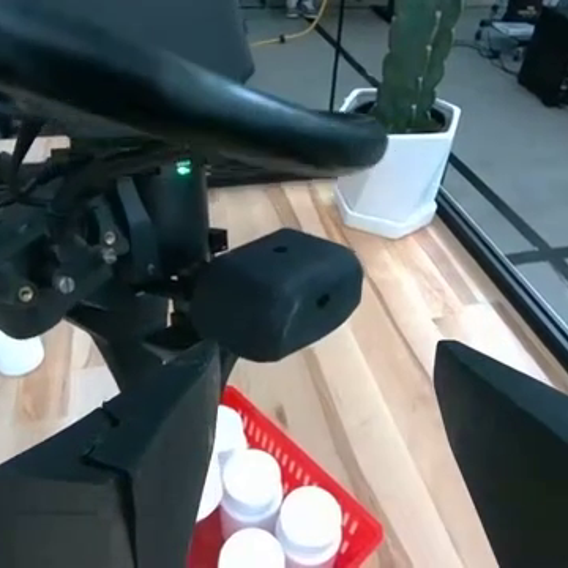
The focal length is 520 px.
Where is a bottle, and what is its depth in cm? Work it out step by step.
Pixel: (310, 526)
Edge pixels: (276, 526), (341, 526)
Size in the image = 341 - 276 = 65 px
True size ≈ 3.7 cm
Depth = focal length · true size / size in the image = 520 · 3.7 / 65 = 29.6 cm
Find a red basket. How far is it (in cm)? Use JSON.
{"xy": [267, 439], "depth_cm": 35.7}
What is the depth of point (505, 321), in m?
0.535
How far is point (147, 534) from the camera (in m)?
0.065
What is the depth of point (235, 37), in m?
0.134
